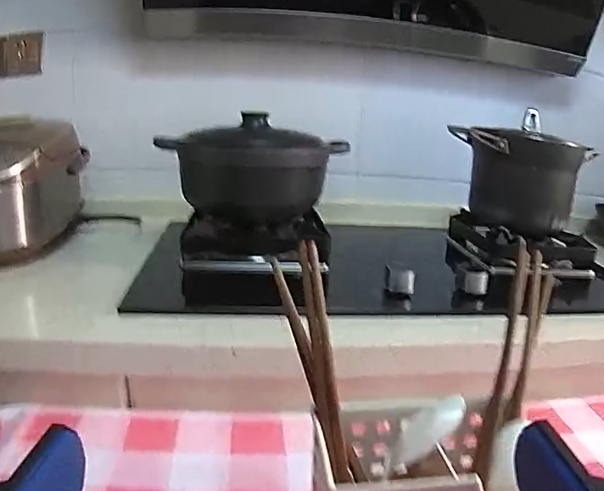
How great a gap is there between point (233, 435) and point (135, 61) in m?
0.80

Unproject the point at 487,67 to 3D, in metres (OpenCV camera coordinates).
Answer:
(0.411, -0.401, 1.073)

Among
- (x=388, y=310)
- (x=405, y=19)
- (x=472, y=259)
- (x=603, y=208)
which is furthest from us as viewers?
(x=603, y=208)

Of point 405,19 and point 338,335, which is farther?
point 405,19

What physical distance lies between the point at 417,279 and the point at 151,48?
705mm

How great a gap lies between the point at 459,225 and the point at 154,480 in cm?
68.0

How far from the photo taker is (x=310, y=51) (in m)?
1.03

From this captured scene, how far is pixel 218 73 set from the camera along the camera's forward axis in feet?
3.37

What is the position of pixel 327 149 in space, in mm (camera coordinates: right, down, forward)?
(37, -143, 774)

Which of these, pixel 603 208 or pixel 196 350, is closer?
pixel 196 350

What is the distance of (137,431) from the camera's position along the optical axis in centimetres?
51.8

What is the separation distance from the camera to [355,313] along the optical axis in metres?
0.61

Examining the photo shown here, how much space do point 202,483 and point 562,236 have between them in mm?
698

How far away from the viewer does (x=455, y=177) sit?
113.4 centimetres

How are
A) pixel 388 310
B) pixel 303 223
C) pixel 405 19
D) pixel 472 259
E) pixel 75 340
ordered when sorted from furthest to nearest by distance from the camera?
pixel 405 19, pixel 472 259, pixel 303 223, pixel 388 310, pixel 75 340

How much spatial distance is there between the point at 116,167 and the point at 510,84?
885mm

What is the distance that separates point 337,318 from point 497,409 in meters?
0.29

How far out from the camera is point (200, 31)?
3.006 feet

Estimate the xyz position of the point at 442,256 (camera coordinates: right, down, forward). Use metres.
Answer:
(0.237, 0.016, 0.867)

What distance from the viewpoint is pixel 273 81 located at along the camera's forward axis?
1.04 m

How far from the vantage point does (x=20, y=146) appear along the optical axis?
708 millimetres

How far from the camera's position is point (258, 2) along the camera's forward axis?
0.88 m

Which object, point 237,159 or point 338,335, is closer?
point 338,335
